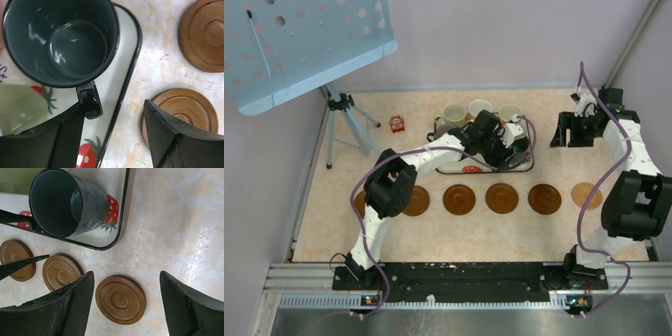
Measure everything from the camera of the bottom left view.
What's the left-right separation from the fingertips to the coaster at pixel (121,299)? [cm]
left: 1.7 cm
Looking down the gripper's axis, how far ahead of the tips is the coaster at pixel (121,299)?
1) 4.8 cm 2) 8.9 cm
1)
